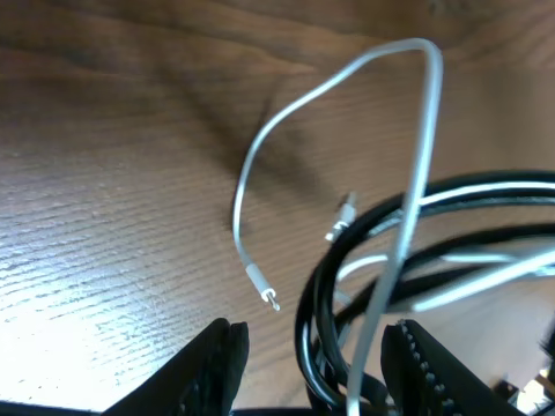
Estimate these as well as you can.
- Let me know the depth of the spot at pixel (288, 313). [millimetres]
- ~235 millimetres
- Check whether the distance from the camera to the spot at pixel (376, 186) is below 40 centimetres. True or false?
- true
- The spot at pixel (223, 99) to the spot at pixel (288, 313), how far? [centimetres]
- ~13.3 centimetres
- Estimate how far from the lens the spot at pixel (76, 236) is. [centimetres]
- ~16.2 centimetres
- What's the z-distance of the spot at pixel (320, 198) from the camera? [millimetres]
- ~229 millimetres
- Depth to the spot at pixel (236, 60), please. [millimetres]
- ~182 millimetres
